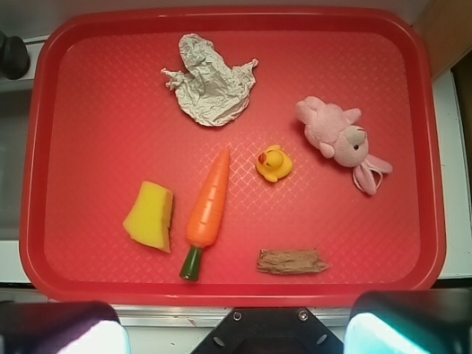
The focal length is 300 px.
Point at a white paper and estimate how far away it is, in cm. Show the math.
Location: (210, 82)
Edge pixels: (192, 118), (218, 54)
Span in pixels = sqrt((218 - 192)^2 + (118 - 54)^2) = 69 px
Real span ≈ 7.1 cm
Depth = focal length * real span / span in pixels = 300 * 7.1 / 69 = 30.9 cm
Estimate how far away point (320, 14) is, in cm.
31.7
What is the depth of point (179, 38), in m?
0.332
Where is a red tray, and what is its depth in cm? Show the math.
Location: (37, 172)
Edge pixels: (26, 155), (438, 158)
Span in pixels = sqrt((438 - 26)^2 + (158 - 155)^2) = 412 px
Real span ≈ 43.8 cm
Depth = focal length * real span / span in pixels = 300 * 43.8 / 412 = 31.9 cm
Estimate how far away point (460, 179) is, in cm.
31.2
